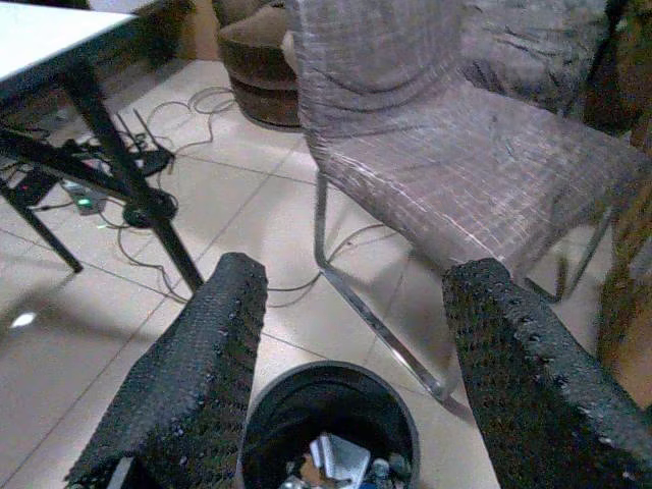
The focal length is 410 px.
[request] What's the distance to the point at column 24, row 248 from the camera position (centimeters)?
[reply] Depth: 126.0 cm.
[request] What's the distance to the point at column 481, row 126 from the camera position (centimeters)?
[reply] Depth: 74.0 cm.
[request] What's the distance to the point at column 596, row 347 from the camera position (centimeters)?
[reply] Depth: 88.2 cm.
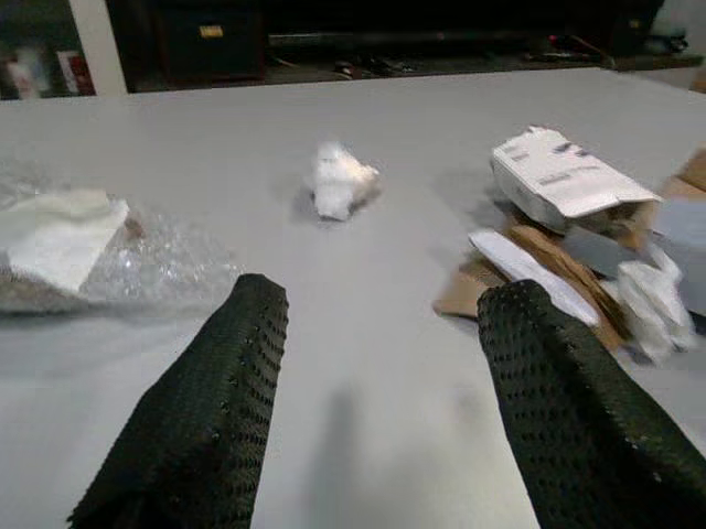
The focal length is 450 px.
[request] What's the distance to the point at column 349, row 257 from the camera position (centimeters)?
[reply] Depth: 30.0 cm.
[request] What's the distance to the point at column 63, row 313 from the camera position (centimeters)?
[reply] Depth: 24.5 cm.
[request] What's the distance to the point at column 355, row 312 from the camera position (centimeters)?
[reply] Depth: 25.3 cm.
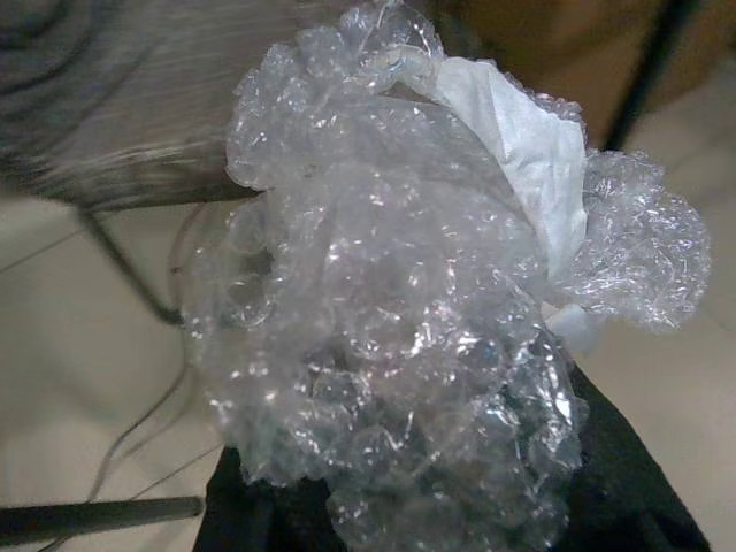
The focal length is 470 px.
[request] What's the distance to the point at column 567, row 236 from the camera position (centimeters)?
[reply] Depth: 8.8 cm.
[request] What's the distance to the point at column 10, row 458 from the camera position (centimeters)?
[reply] Depth: 77.0 cm.
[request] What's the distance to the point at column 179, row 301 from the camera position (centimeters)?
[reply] Depth: 83.6 cm.
